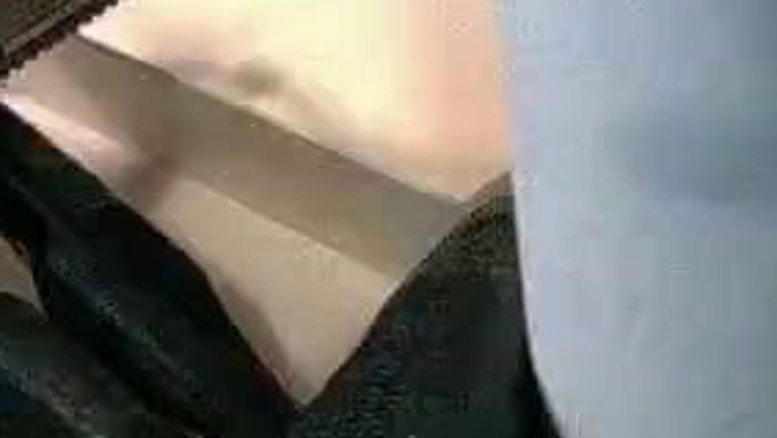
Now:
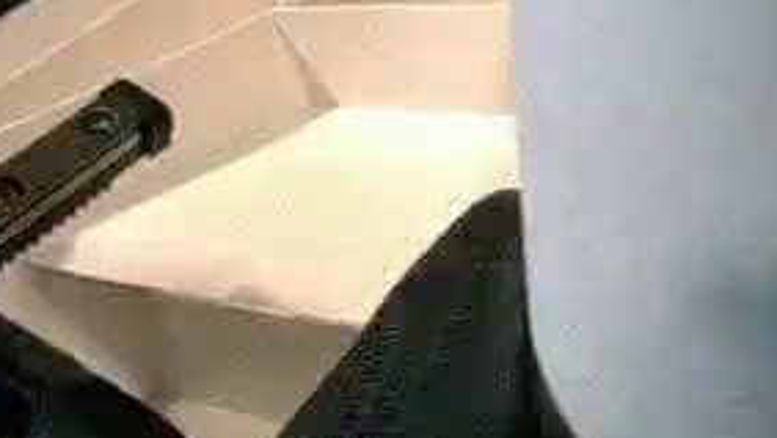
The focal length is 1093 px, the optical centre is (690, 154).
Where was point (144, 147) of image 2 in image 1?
out of view
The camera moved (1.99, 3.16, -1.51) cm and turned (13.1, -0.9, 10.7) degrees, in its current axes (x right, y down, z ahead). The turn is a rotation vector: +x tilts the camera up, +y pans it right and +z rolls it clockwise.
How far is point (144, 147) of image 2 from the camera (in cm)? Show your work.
Same point in image 1: out of view, so can't triangulate
Estimated depth ≈ 24.9 cm
